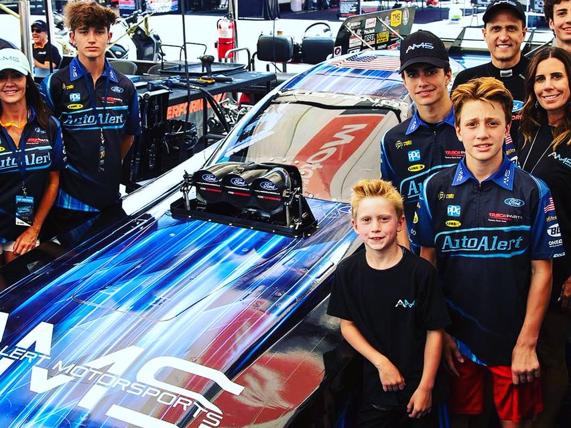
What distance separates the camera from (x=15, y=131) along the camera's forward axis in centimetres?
392

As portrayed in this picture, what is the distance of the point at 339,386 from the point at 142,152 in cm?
355

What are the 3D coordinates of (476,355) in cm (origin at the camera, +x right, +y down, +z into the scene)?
(70, 53, 304)

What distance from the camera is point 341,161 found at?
408cm

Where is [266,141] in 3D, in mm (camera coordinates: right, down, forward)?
(-102, -385, 4357)

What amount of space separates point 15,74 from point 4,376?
1613 mm

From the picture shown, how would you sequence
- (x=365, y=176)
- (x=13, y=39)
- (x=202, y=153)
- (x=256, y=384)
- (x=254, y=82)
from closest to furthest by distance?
1. (x=256, y=384)
2. (x=365, y=176)
3. (x=202, y=153)
4. (x=254, y=82)
5. (x=13, y=39)

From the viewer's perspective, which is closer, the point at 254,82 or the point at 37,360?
the point at 37,360

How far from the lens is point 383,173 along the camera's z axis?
3.59 meters

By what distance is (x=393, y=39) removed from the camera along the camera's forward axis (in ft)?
24.7

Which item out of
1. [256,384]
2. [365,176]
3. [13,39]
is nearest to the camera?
[256,384]

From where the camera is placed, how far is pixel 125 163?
5556 millimetres

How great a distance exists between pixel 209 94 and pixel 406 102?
2.97 meters

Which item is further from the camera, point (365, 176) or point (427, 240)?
point (365, 176)

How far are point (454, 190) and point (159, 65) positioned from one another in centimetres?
668

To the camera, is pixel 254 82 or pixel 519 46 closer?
pixel 519 46

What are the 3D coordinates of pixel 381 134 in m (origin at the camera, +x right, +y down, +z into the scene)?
(0.48, -0.40, 4.12)

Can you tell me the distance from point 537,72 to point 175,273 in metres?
1.70

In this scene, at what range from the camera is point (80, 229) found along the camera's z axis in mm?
4210

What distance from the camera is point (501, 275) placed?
294cm

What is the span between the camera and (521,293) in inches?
117

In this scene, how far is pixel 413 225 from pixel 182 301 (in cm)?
94

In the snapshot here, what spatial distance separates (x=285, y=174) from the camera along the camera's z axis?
12.3 feet
